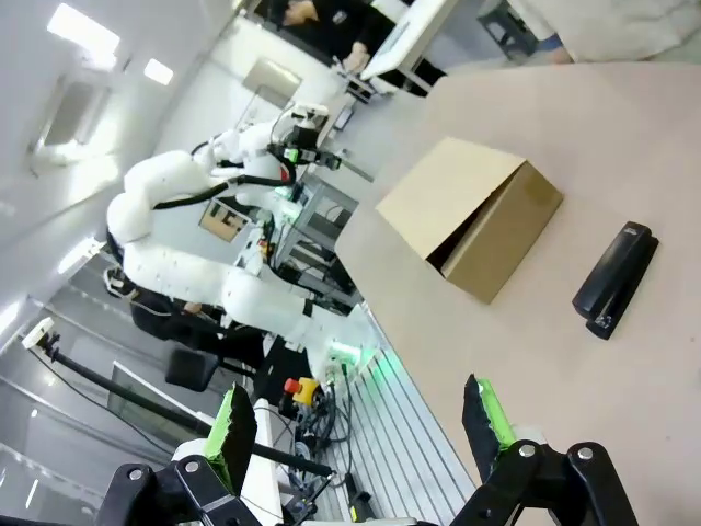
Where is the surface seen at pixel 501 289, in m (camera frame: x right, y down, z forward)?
(0.204, 0.015, 0.516)

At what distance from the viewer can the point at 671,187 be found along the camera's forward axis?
32.7cm

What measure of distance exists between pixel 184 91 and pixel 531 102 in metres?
6.148

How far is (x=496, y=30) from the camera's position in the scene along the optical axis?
7.744 ft

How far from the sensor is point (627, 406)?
29.4 centimetres

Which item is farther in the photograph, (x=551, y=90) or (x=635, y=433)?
(x=551, y=90)

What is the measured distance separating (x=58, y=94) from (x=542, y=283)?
2866 millimetres

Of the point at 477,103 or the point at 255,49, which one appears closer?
the point at 477,103

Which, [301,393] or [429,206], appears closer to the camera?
[429,206]

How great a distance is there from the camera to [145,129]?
15.014ft

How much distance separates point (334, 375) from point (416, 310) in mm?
424

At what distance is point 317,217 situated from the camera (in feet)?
8.720

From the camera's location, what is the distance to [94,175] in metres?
3.480

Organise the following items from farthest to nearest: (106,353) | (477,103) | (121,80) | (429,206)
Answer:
(106,353)
(121,80)
(477,103)
(429,206)

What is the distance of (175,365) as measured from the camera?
315.9 centimetres

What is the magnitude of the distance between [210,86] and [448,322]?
20.452 ft

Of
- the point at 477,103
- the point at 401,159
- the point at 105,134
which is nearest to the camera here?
the point at 477,103

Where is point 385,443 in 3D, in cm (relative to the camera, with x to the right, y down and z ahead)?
(7.3, 34.7, 79.8)

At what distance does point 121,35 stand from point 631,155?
10.991ft

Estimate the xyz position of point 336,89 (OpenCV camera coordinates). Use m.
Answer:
(-0.219, -3.092, 6.030)

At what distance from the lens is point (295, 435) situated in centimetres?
106.7

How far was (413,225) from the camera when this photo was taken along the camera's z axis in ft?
1.825

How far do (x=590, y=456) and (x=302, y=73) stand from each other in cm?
669.0
